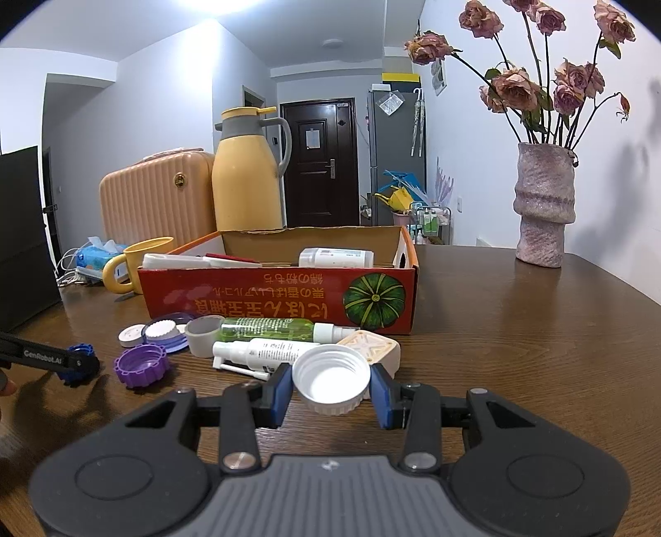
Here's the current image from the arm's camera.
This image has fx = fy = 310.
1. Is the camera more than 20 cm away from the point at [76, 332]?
Yes
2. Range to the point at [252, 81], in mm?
~3150 mm
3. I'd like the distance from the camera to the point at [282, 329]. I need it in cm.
~26.5 cm
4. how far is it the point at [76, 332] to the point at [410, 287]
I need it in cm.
~44.5 cm
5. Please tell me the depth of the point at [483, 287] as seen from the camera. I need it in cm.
~41.4 cm
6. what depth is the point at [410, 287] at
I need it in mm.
~278 mm
